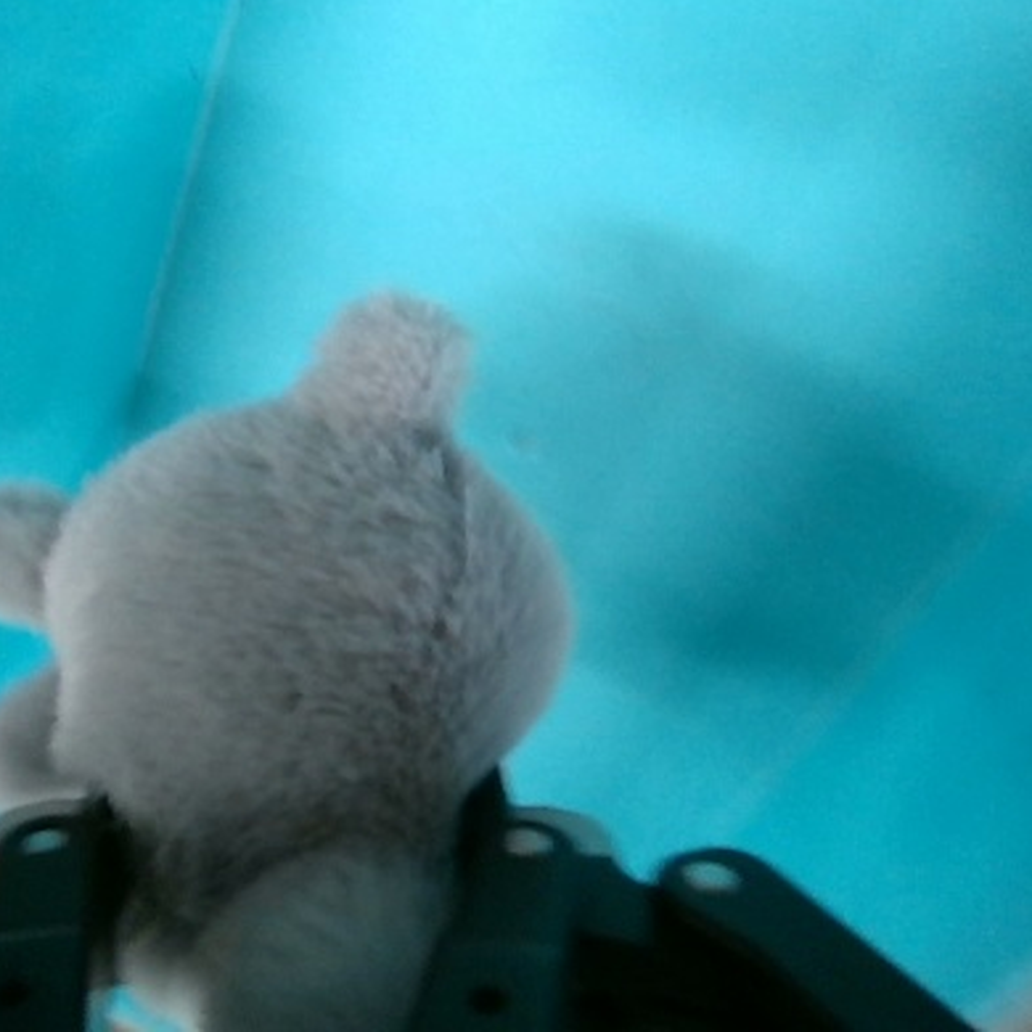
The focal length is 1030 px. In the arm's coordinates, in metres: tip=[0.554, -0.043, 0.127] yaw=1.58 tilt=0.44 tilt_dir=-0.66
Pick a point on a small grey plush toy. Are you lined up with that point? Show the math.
Small grey plush toy: at (300, 609)
Spot straight below the gripper: (473, 439)
Error right in the picture ≈ 0.006 m (as if seen from straight overhead; perspective puts the point's pixel left of the landing spot)
Error up in the picture ≈ 0.047 m (as if seen from straight overhead; perspective puts the point's pixel below the landing spot)
Picture right, in the arm's axes = (cos(yaw), sin(yaw)) = (cos(1.58), sin(1.58)) = (-0.009, 1.000)
Picture up, in the arm's axes = (-sin(yaw), cos(yaw)) = (-1.000, -0.009)
Move = error right · picture right + error up · picture up = 0.006 · (-0.009, 1.000) + 0.047 · (-1.000, -0.009) = (-0.047, 0.006) m
Goal = tip + move = (0.554, -0.043) + (-0.047, 0.006) = (0.507, -0.037) m
Length of the move = √((-0.047)² + 0.006²) = 0.047 m
Lined up (within 0.02 m)? 0.047 ≥ 0.02, so no
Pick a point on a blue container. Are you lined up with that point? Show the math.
Blue container: at (776, 91)
Spot straight below the gripper: (473, 439)
Error right in the picture ≈ 0.066 m
Error up in the picture ≈ 0.093 m
Picture right, in the arm's axes = (cos(yaw), sin(yaw)) = (cos(1.58), sin(1.58)) = (-0.009, 1.000)
Picture up, in the arm's axes = (-sin(yaw), cos(yaw)) = (-1.000, -0.009)
Move = error right · picture right + error up · picture up = 0.066 · (-0.009, 1.000) + 0.093 · (-1.000, -0.009) = (-0.094, 0.065) m
Goal = tip + move = (0.554, -0.043) + (-0.094, 0.065) = (0.460, 0.022) m
Length of the move = √((-0.094)² + 0.065²) = 0.114 m
Lined up (within 0.02 m)? 0.114 ≥ 0.02, so no
